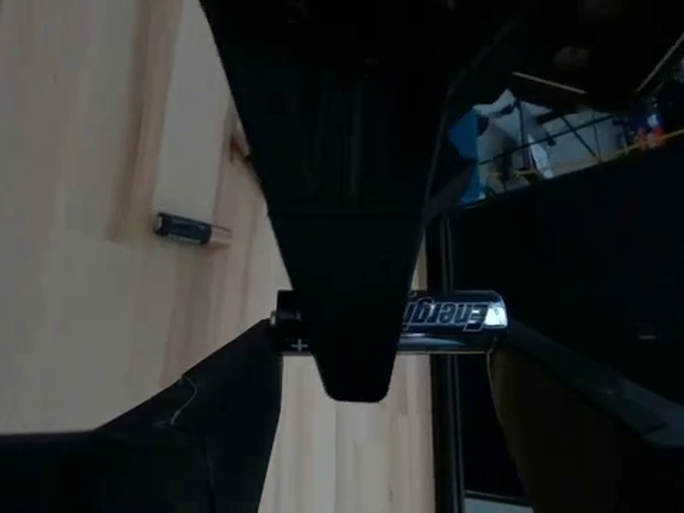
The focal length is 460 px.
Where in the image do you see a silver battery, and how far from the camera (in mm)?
[449, 314], 95 mm

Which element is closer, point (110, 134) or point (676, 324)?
point (110, 134)

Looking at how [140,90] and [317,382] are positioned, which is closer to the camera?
[140,90]

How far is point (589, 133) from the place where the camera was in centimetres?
366.0

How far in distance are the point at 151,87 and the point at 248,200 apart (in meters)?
0.095

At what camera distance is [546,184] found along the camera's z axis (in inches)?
61.21

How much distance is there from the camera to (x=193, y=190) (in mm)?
302

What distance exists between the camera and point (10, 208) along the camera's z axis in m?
0.225

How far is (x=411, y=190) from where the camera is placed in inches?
3.01

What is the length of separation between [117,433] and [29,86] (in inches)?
10.16

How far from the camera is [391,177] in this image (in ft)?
0.251

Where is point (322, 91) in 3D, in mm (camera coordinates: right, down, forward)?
(-3, -26, 73)

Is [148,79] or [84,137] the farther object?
[148,79]

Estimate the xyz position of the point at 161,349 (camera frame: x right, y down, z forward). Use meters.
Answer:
(-0.105, 0.054, 0.267)

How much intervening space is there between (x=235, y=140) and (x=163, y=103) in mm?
54

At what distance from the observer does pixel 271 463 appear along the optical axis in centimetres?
30.6

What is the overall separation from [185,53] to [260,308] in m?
0.184

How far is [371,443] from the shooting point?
1.238ft
